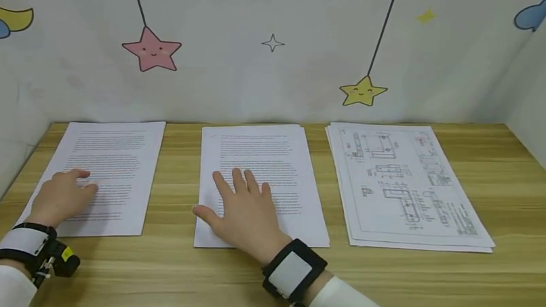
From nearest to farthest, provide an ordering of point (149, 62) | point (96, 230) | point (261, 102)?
point (96, 230)
point (149, 62)
point (261, 102)

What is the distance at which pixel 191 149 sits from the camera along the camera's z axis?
0.670 meters

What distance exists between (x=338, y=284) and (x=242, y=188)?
19.7cm

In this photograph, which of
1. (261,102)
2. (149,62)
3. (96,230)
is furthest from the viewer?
(261,102)

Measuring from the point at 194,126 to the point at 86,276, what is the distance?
0.378m

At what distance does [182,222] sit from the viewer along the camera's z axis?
0.550m

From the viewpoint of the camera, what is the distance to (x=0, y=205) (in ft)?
1.776

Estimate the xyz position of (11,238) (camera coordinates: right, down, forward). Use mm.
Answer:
(-316, 115, 377)

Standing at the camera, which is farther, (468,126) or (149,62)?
(468,126)

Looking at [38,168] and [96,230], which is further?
[38,168]

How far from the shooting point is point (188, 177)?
61.8 cm

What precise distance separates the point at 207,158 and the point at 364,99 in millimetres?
346

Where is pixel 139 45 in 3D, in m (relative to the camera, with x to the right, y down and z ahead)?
(-0.238, -0.213, 0.558)

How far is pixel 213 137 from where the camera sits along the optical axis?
0.691 m

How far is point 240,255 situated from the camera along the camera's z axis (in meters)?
0.520

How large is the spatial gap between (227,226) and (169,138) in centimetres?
31.8

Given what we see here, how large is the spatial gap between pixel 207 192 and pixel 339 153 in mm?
276

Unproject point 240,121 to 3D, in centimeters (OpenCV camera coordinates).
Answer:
(-7.5, -8.2, 76.7)

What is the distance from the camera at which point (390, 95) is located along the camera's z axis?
2.274ft

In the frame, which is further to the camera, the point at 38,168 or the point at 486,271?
the point at 38,168

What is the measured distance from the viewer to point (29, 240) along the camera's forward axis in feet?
1.254

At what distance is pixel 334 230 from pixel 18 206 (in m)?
0.544

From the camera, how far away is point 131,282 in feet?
1.548
